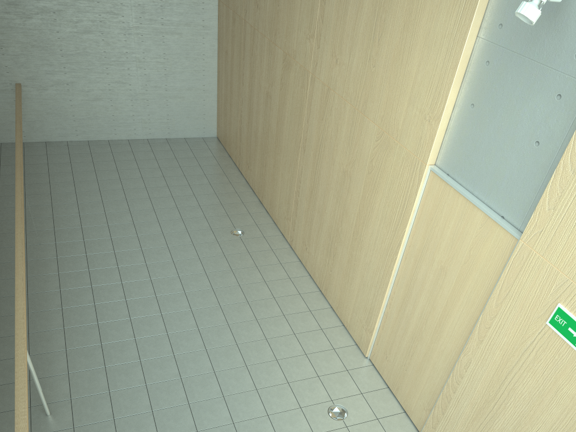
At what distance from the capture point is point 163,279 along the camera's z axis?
5636 mm

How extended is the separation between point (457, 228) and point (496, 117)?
73 cm

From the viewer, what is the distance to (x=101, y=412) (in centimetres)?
387

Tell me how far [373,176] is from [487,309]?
5.73 ft

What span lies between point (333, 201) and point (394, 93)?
1.38 m

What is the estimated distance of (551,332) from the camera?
2.78 m

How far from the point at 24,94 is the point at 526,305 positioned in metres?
7.88

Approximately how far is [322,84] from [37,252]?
374 cm

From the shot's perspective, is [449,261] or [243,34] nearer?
[449,261]

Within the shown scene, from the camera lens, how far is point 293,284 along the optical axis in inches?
230

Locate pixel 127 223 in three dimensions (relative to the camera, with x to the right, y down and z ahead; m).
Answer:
(-2.12, 0.11, 6.62)

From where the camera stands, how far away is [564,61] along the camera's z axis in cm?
291

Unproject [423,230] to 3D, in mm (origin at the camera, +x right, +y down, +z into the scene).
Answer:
(1078, 121, 3967)

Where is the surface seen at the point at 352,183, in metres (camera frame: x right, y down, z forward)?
(0.62, -0.29, 4.95)

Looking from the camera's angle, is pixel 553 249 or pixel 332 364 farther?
pixel 332 364

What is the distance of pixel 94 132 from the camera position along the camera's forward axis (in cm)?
875

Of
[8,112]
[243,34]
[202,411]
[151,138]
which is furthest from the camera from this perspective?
[151,138]

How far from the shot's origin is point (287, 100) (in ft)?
20.8

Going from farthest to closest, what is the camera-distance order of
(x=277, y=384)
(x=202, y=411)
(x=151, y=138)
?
(x=151, y=138) > (x=277, y=384) > (x=202, y=411)

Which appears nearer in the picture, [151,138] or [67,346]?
[67,346]

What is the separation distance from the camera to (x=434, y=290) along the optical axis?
3840 millimetres

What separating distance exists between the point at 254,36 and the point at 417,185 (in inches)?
160

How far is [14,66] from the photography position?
26.1 ft
